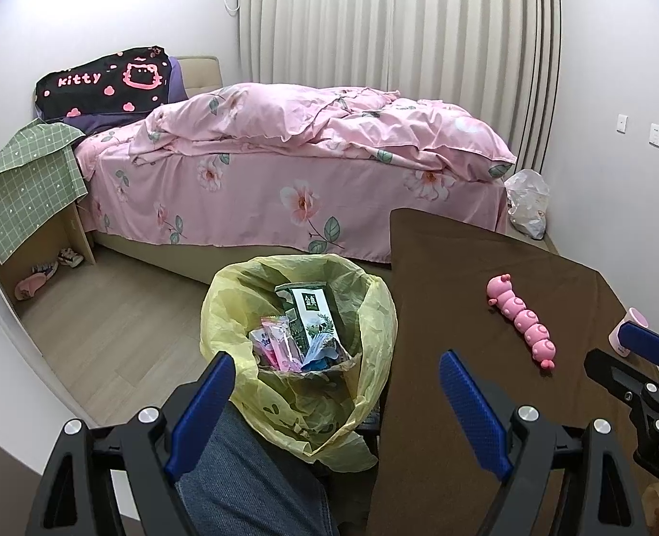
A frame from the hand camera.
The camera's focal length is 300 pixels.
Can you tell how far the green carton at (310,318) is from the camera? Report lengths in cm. Around 37.8cm.
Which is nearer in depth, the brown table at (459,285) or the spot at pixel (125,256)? The brown table at (459,285).
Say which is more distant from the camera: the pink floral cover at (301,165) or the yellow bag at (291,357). The pink floral cover.
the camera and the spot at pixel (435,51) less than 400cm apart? Yes.
